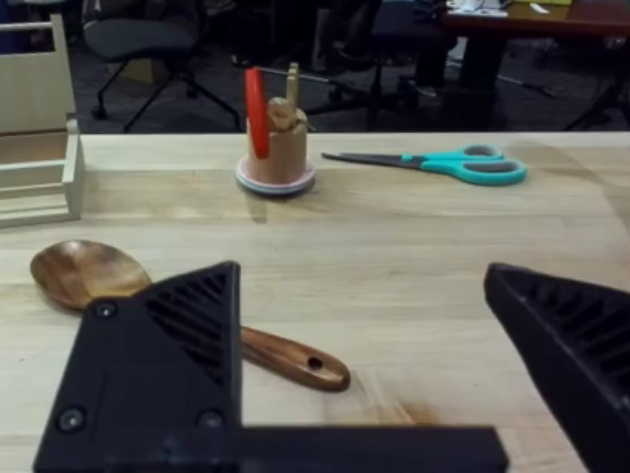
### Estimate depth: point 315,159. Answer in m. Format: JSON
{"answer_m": 0.62}

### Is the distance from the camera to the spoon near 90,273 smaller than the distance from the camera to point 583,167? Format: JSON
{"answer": true}

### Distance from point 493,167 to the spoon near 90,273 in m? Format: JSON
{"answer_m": 0.43}

